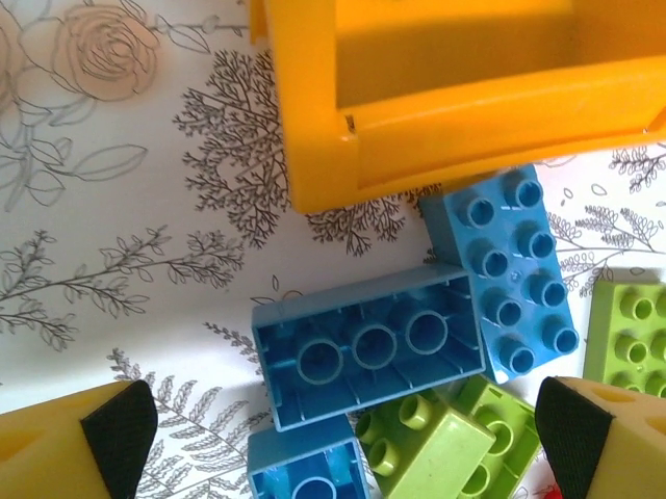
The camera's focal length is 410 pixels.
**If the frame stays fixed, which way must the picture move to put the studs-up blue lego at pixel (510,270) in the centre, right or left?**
left

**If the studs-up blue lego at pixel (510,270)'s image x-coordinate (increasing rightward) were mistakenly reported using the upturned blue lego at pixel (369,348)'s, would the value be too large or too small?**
too small

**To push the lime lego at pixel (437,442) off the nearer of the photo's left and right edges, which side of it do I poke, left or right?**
left

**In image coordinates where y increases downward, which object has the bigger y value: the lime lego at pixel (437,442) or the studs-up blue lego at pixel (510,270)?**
the lime lego

